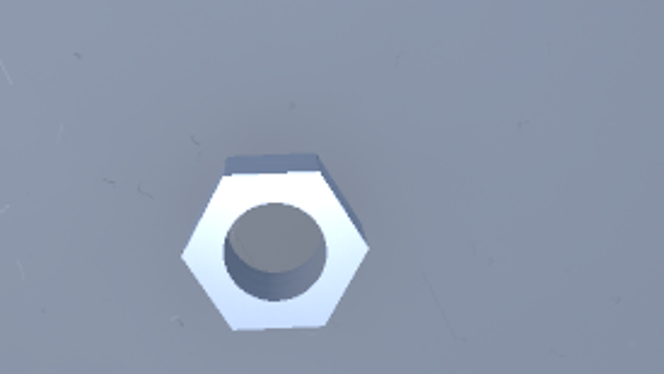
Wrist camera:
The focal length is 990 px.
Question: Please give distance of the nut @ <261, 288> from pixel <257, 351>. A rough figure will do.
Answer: Roughly 22 mm

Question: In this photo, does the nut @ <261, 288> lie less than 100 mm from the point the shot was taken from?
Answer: No

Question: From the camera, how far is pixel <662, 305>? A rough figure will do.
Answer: Roughly 220 mm

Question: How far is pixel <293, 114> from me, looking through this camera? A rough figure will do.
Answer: Roughly 204 mm

